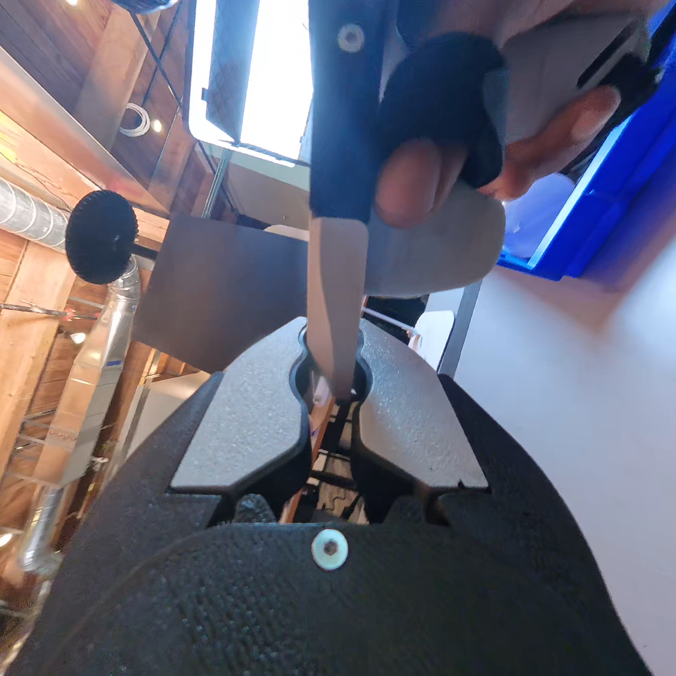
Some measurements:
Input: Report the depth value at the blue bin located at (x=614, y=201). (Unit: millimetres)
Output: That's 229 millimetres.
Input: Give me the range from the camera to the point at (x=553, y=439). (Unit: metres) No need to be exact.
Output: It's 0.24 metres away.
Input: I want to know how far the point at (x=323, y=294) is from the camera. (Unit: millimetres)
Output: The camera is 83 millimetres from the point at (x=323, y=294).
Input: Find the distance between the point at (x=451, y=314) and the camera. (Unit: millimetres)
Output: 483 millimetres, roughly.
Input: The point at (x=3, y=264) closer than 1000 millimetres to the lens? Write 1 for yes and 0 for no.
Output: 0
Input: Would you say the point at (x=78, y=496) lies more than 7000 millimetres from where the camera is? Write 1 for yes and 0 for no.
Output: 0
